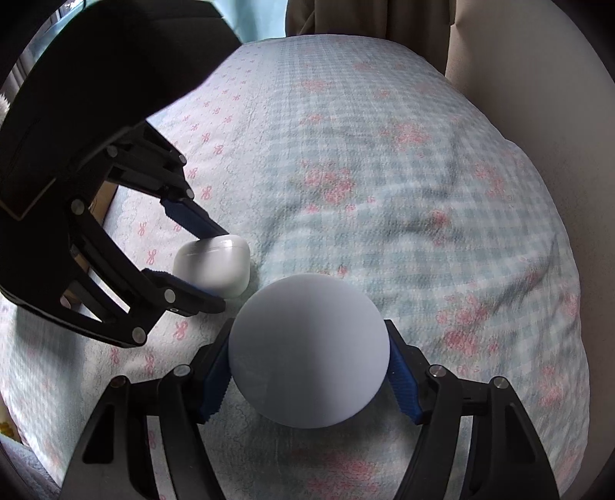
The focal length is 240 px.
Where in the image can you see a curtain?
[338, 19]

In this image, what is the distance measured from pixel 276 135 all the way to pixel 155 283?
186 mm

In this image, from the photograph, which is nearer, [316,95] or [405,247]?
[405,247]

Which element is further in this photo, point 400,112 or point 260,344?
point 400,112

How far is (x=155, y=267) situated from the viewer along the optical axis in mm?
168

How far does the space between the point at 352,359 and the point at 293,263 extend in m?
0.09

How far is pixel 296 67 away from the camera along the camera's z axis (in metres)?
0.29

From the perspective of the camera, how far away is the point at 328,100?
0.23 metres

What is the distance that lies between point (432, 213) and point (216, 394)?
177mm

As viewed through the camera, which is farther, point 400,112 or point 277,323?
point 400,112

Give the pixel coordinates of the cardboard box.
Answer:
(100,203)

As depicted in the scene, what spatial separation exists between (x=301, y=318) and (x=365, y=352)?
0.097ft

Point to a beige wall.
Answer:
[538, 77]

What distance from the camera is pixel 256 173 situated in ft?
0.64

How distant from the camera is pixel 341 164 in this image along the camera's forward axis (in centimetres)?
18.8

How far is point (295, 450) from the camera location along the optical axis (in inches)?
3.99

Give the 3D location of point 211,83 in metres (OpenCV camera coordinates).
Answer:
(-0.170, -0.320, 0.302)

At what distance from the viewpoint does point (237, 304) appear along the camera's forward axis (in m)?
0.15

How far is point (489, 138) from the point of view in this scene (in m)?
0.20

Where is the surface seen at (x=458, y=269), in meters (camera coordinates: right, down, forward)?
(0.105, 0.004, 0.139)
